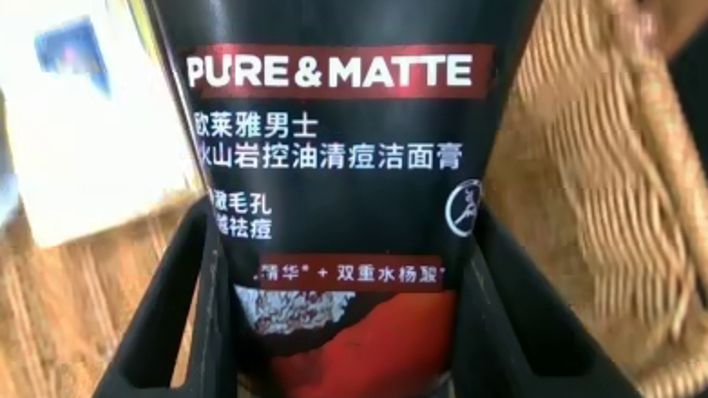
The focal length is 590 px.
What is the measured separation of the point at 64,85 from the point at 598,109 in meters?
0.180

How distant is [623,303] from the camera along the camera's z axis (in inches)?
8.13

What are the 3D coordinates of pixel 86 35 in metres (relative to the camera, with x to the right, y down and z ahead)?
(-0.096, -0.059, 0.202)

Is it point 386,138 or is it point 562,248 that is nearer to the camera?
point 386,138

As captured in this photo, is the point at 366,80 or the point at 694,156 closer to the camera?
the point at 366,80

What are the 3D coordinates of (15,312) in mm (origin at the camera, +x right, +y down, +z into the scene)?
(-129, 43, 207)

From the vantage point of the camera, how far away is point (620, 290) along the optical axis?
0.208 m

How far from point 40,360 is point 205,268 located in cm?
15.3

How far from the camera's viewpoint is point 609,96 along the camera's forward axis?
19.1cm

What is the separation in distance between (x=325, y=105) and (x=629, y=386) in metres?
0.056

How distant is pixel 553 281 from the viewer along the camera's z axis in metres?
0.230

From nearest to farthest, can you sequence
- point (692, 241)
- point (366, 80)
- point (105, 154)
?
point (366, 80)
point (692, 241)
point (105, 154)

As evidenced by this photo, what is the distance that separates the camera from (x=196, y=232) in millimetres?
105

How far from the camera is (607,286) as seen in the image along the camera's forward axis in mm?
216

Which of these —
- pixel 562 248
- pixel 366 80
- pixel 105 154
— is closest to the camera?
pixel 366 80

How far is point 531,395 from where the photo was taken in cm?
7.9

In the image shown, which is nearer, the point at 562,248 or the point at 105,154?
the point at 105,154

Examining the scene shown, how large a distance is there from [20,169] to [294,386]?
14.8 cm

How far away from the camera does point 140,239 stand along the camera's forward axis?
8.47 inches

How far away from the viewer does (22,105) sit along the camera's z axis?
0.195 metres

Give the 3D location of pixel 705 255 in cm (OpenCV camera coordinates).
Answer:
(9.7, 1.6, 17.4)

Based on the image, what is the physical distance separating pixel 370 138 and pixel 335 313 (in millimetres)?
29

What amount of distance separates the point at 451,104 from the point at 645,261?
133mm
